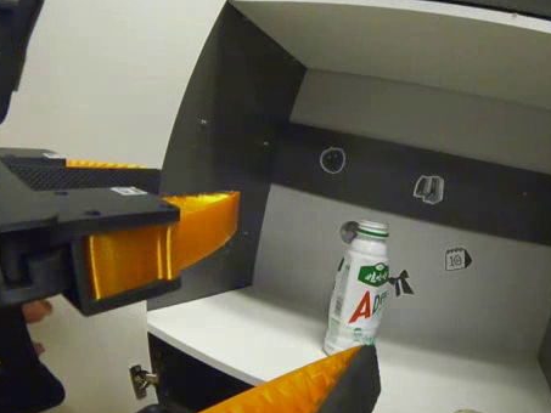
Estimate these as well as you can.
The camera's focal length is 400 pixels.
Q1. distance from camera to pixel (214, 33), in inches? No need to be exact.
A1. About 17in from the camera.

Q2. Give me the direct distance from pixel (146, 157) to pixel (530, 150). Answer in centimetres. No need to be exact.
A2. It's about 49cm.

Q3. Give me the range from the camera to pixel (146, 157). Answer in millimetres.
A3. The depth is 401mm.

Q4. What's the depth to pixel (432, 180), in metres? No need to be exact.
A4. The camera is 0.51m from pixel (432, 180).

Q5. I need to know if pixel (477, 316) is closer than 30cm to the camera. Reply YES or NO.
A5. NO

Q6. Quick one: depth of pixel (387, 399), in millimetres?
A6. Close to 354mm.

